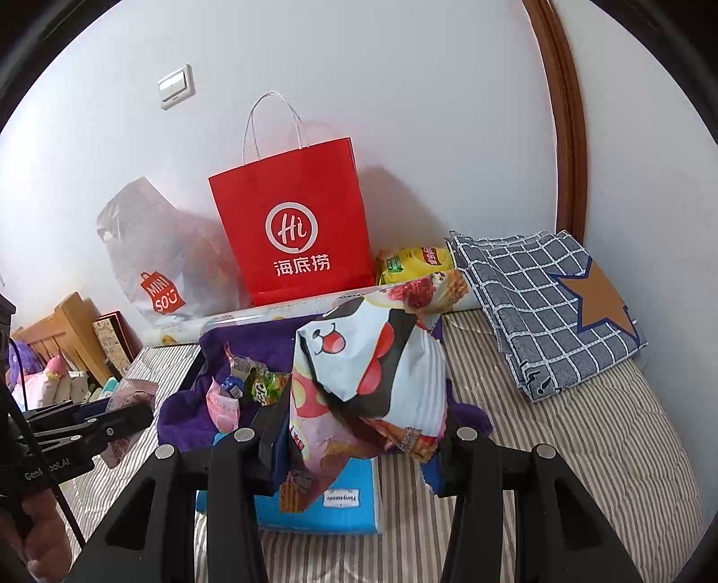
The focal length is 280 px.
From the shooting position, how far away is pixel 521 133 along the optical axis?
0.399 meters

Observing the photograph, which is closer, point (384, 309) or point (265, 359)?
point (384, 309)

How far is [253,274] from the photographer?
454 mm

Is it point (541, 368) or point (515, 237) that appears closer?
point (541, 368)

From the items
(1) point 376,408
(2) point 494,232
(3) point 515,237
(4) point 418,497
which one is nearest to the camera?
(1) point 376,408

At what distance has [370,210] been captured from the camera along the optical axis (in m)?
0.512

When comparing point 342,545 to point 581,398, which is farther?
point 581,398

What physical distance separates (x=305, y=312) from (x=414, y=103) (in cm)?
42.6

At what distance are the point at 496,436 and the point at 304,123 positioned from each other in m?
0.561

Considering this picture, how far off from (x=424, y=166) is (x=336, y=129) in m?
0.178

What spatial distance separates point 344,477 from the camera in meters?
0.181

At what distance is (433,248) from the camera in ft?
1.658

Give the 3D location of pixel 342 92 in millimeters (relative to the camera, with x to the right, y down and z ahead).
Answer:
(-21, -399, 383)

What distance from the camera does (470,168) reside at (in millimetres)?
456

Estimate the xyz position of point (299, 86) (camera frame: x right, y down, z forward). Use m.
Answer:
(-0.101, -0.414, 0.375)

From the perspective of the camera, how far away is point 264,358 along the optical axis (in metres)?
0.391

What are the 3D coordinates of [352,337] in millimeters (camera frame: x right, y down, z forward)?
(-1, 6, 72)

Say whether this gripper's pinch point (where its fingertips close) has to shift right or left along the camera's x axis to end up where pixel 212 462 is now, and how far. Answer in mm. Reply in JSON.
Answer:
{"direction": "left", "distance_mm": 41}

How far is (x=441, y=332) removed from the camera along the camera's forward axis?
363 mm

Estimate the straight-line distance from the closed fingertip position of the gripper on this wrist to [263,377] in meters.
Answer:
0.190

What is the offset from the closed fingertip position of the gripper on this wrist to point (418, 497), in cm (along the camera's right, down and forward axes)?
(5.7, 13.1, 7.5)

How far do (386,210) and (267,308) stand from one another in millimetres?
291

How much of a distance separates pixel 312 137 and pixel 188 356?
463mm

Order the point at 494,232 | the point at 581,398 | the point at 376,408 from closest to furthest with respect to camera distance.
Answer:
the point at 376,408
the point at 581,398
the point at 494,232

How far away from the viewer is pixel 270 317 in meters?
0.420

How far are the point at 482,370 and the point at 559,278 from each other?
0.225m

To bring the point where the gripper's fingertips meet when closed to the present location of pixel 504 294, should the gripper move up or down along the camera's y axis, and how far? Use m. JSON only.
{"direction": "up", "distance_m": 0.060}
